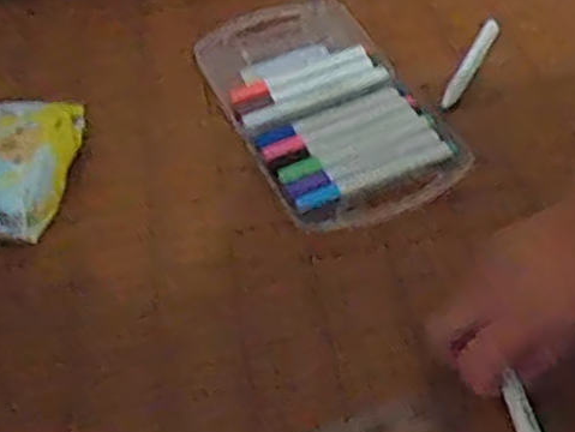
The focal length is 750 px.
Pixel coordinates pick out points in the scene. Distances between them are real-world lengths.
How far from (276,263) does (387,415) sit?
12.6 cm

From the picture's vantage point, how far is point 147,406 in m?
0.45

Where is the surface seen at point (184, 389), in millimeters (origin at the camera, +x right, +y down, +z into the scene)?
(-62, 104, 452)

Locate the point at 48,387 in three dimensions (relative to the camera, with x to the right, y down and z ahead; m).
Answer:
(-0.145, 0.104, 0.455)

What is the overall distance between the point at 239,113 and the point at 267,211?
0.11m

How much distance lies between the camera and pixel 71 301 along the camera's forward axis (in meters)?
0.50

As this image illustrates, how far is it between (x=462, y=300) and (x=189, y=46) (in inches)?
13.67

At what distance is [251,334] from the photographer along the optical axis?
18.69 inches

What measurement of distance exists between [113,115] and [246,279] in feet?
0.67

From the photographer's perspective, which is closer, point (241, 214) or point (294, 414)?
point (294, 414)

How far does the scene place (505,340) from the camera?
415mm

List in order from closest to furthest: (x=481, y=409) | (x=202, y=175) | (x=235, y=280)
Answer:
(x=481, y=409)
(x=235, y=280)
(x=202, y=175)

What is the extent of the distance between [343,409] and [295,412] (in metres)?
0.03

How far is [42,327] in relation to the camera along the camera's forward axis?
488 mm

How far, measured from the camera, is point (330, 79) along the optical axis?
0.62 meters

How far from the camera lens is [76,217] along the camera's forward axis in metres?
0.54

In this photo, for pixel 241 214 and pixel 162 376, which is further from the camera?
pixel 241 214

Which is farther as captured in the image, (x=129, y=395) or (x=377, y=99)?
(x=377, y=99)

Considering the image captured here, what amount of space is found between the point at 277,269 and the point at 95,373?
133 mm

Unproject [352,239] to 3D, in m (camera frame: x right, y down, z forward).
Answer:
(0.044, 0.016, 0.510)

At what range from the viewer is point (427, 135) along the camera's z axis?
1.860 feet

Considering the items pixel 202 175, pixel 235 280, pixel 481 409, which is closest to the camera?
pixel 481 409

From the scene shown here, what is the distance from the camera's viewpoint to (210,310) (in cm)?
48.6
